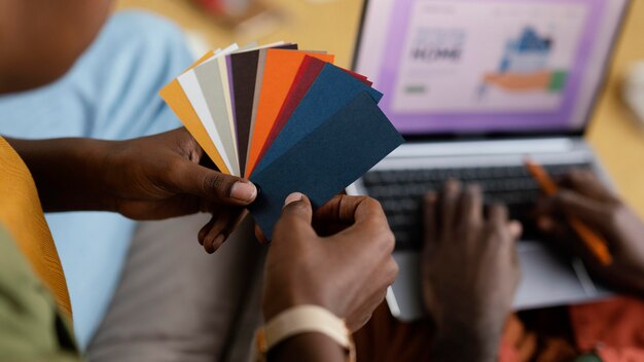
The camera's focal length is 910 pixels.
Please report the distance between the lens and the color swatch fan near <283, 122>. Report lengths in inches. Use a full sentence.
The color swatch fan near <283, 122> appears at a camera distance of 21.2 in.
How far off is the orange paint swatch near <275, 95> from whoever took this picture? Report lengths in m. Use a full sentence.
The orange paint swatch near <275, 95> has a depth from the camera of 0.545 m.
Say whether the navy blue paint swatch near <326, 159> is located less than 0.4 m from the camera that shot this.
nope
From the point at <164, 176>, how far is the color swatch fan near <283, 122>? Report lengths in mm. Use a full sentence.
As the crow flies, the point at <164, 176> to the color swatch fan near <283, 122> is 88 mm.
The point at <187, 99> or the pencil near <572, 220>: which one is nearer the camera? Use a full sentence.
Between the pencil near <572, 220> and the point at <187, 99>, the nearer to the camera turns out to be the point at <187, 99>.
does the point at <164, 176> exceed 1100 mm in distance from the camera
nope
